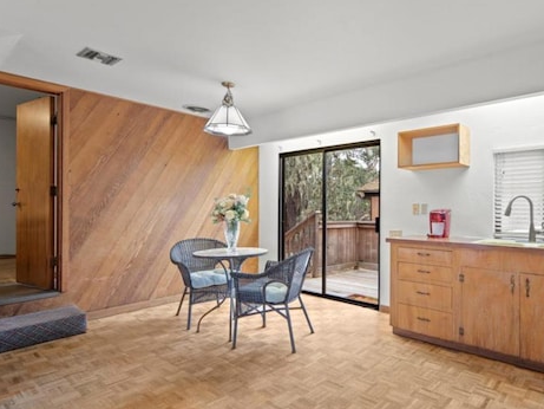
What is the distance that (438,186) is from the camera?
12.7 ft

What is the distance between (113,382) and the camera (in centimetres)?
257

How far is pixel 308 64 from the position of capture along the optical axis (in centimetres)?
320

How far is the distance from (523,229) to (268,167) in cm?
340

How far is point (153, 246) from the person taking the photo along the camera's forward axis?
4570 mm

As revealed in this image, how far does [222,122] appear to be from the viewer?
347cm

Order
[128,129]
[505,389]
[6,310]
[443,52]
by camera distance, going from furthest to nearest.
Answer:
[128,129] → [6,310] → [443,52] → [505,389]

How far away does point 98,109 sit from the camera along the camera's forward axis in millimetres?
4114

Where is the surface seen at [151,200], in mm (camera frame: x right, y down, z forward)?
(-1464, -49, 4541)

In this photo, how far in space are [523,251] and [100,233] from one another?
4036 mm

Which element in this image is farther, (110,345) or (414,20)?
(110,345)

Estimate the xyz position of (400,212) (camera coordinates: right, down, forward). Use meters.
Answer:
(1.47, 0.09, 4.18)

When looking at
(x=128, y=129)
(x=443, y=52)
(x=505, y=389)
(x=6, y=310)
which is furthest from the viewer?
(x=128, y=129)

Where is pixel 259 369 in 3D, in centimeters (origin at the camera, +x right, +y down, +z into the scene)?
(-10, 123, 275)

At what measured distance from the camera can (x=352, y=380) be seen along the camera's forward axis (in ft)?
8.41

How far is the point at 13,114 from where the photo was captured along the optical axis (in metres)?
6.49

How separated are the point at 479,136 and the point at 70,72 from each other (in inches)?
155

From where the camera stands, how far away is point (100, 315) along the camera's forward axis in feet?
13.5

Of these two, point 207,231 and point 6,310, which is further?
point 207,231

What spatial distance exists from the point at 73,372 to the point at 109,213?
6.23ft

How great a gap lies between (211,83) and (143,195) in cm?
163

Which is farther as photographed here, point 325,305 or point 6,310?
point 325,305

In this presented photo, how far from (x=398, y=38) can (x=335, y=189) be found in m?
2.51
